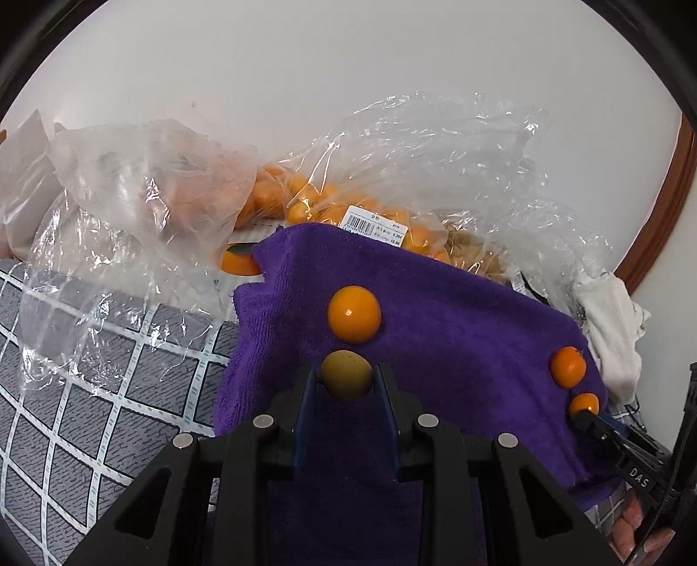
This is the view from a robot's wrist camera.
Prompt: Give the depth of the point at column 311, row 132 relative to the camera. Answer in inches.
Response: Around 10.2 in.

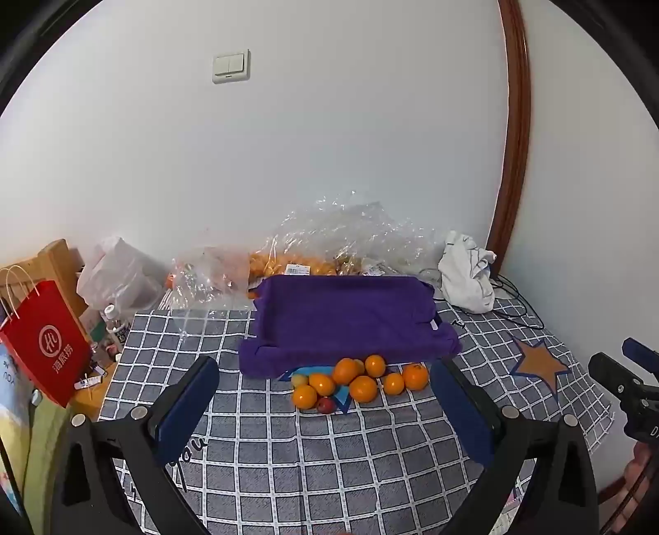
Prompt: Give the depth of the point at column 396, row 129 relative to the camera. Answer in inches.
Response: Around 20.7 in.

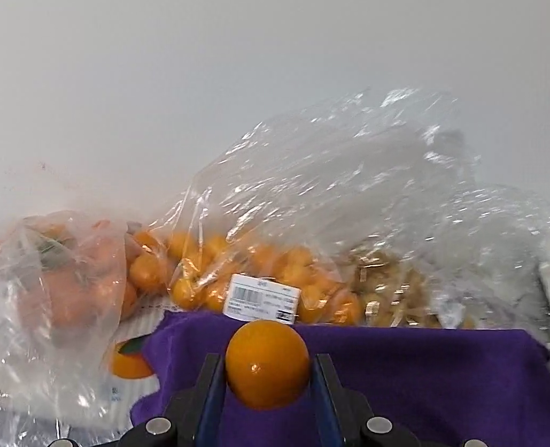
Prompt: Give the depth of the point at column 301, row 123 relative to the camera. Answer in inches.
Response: Around 9.7 in.

